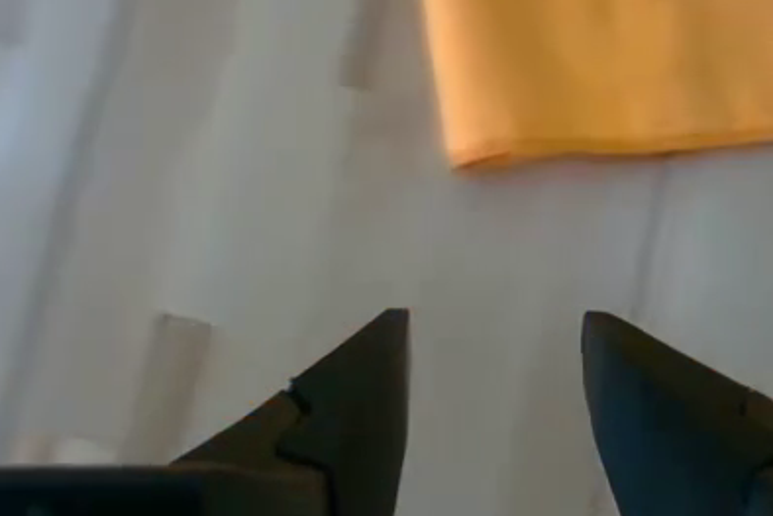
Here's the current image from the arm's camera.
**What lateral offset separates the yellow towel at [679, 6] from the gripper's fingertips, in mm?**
Right 73 mm.

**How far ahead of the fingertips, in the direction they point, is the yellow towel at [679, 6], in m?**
Approximately 0.136 m.

